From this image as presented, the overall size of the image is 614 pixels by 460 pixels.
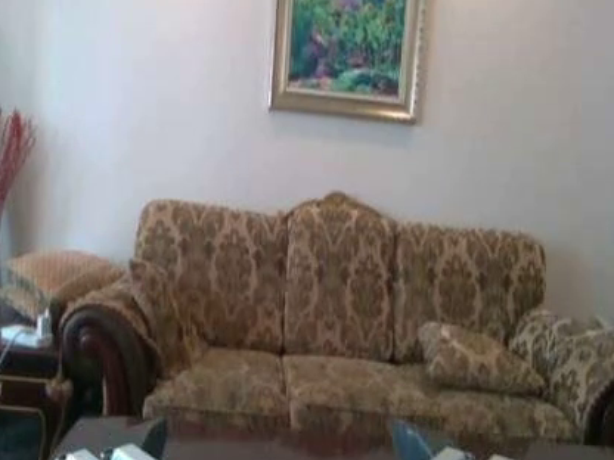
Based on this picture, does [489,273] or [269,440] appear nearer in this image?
[269,440]

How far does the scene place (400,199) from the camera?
261.4 cm

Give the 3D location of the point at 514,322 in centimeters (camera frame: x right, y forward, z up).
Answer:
(97.1, 233.9, -32.9)

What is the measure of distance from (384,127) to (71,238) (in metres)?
1.713

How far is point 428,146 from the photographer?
2631mm

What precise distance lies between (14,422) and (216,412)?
38.34 inches

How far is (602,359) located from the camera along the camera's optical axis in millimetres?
1832

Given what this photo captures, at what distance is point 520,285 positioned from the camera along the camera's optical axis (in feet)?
7.737

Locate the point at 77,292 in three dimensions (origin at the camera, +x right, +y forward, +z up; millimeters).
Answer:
(-987, 1951, -199)

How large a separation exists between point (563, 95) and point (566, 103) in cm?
3.9

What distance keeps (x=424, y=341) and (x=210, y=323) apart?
0.969 metres

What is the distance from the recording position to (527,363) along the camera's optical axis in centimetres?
195.0

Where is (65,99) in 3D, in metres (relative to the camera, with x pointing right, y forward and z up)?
(-1.260, 2.405, 0.515)

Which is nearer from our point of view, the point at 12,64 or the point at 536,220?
the point at 12,64

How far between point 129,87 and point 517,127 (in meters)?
2.054

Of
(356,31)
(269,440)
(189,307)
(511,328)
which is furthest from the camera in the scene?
(356,31)

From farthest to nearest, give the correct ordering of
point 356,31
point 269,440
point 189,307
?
1. point 356,31
2. point 189,307
3. point 269,440

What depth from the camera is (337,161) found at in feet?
8.464

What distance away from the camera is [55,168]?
239.8 cm

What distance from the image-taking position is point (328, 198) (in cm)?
249.9

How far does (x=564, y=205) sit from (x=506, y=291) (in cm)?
64.0

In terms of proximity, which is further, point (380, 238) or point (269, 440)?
point (380, 238)

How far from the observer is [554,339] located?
207.8cm
